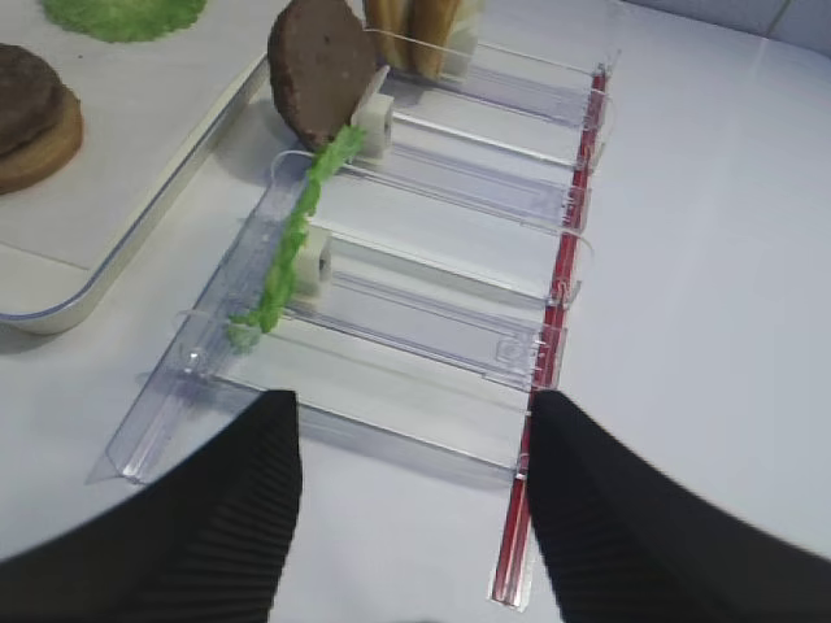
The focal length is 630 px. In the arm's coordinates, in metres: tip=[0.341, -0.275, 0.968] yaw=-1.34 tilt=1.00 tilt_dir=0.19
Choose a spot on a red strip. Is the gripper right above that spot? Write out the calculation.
Red strip: pixel (507, 589)
Going straight down, the gripper lands at: (387, 596)
Offset right in the image ~ 0.050 m
Offset up in the image ~ 0.004 m
Image right, in the arm's axes = (cos(yaw), sin(yaw)) = (cos(-1.34), sin(-1.34)) = (0.229, -0.973)
Image up, in the arm's axes = (-sin(yaw), cos(yaw)) = (0.973, 0.229)
Move = offset right * image right + offset up * image up = 0.050 * (0.229, -0.973) + 0.004 * (0.973, 0.229) = (0.015, -0.048) m
Goal = tip + move = (0.341, -0.275) + (0.015, -0.048) = (0.356, -0.323) m
Distance to move = sqrt(0.015**2 + (-0.048)**2) = 0.050 m
Lined up (within 0.02 m)? 0.050 >= 0.02, so no
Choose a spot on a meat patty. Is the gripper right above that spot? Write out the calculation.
Meat patty: pixel (321, 52)
Going straight down, the gripper lands at: (387, 596)
Offset right in the image ~ -0.047 m
Offset up in the image ~ 0.269 m
Image right, in the arm's axes = (cos(yaw), sin(yaw)) = (cos(-1.34), sin(-1.34)) = (0.229, -0.973)
Image up, in the arm's axes = (-sin(yaw), cos(yaw)) = (0.973, 0.229)
Move = offset right * image right + offset up * image up = -0.047 * (0.229, -0.973) + 0.269 * (0.973, 0.229) = (0.251, 0.107) m
Goal = tip + move = (0.341, -0.275) + (0.251, 0.107) = (0.592, -0.168) m
Distance to move = sqrt(0.251**2 + 0.107**2) = 0.273 m
Lined up (within 0.02 m)? 0.273 >= 0.02, so no
